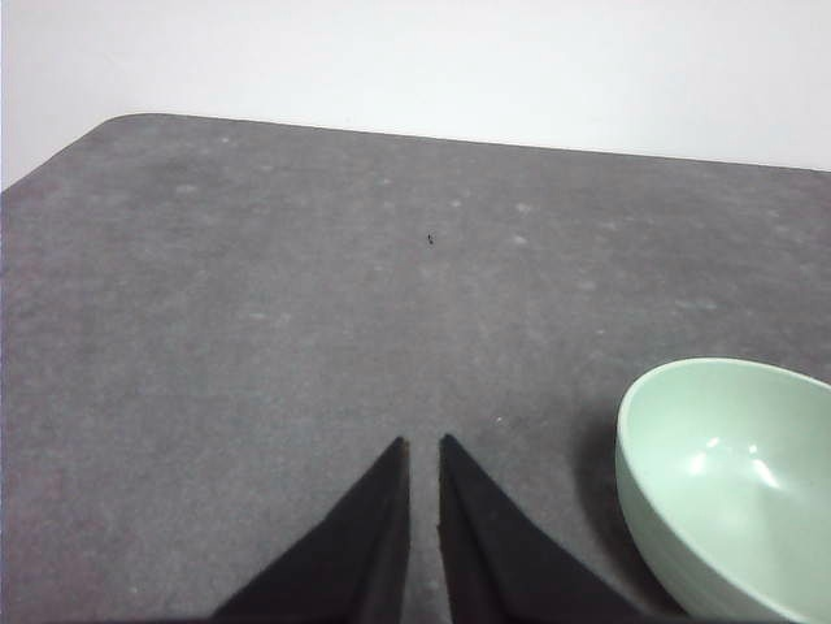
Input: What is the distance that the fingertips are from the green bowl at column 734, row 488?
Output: The green bowl at column 734, row 488 is 0.224 m away.
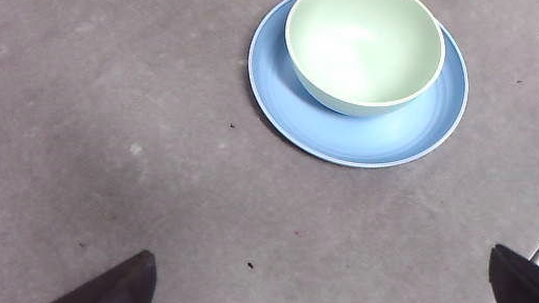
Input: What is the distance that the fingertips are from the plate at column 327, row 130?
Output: The plate at column 327, row 130 is 0.302 m away.
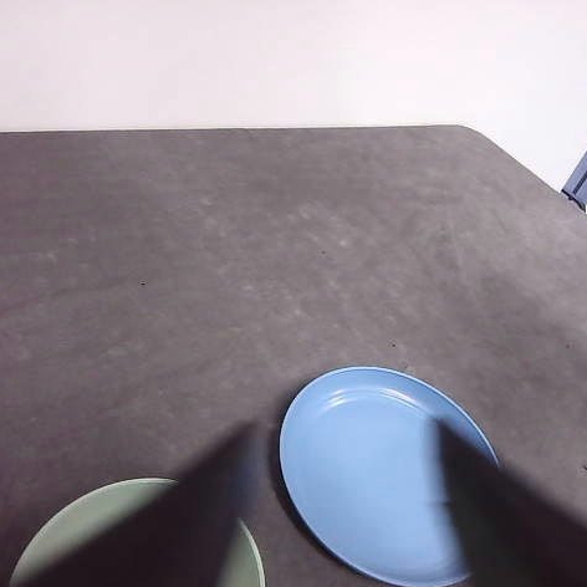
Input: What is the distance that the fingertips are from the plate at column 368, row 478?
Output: The plate at column 368, row 478 is 0.370 m away.
